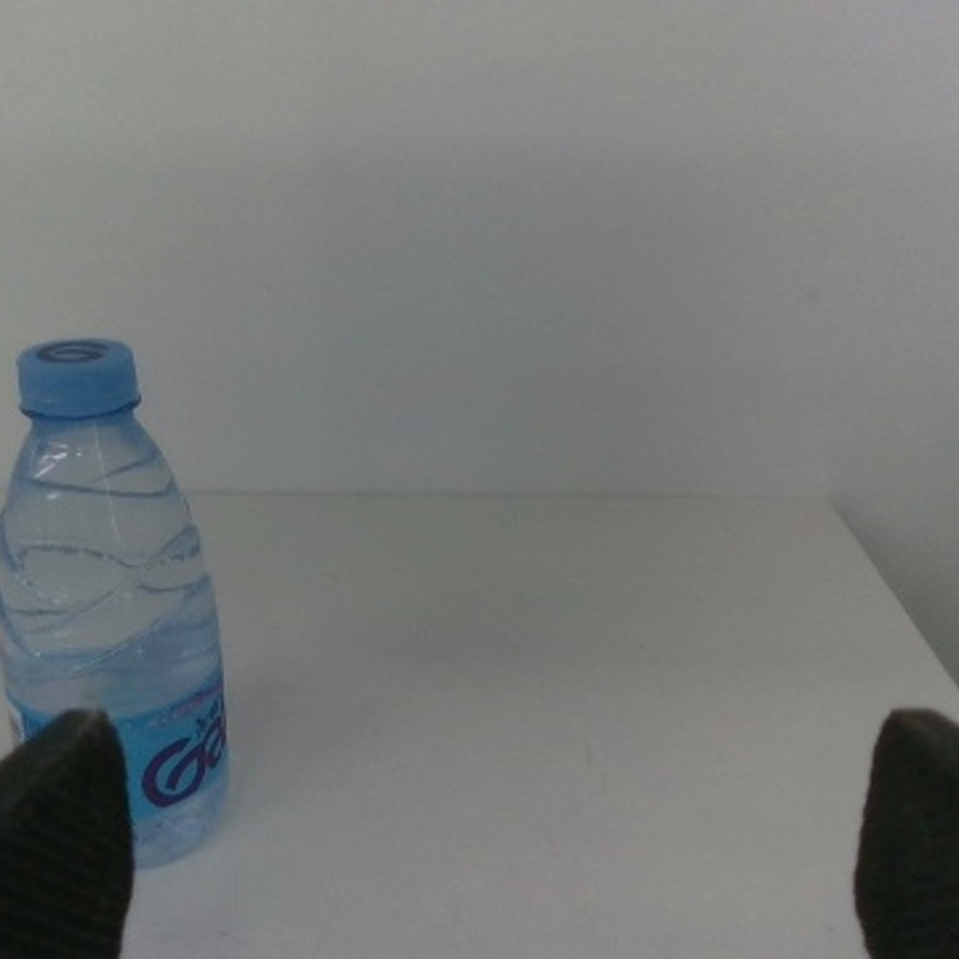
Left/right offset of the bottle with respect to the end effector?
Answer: Roughly 3.9 inches to the left.
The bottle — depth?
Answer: Its depth is about 13.5 inches.
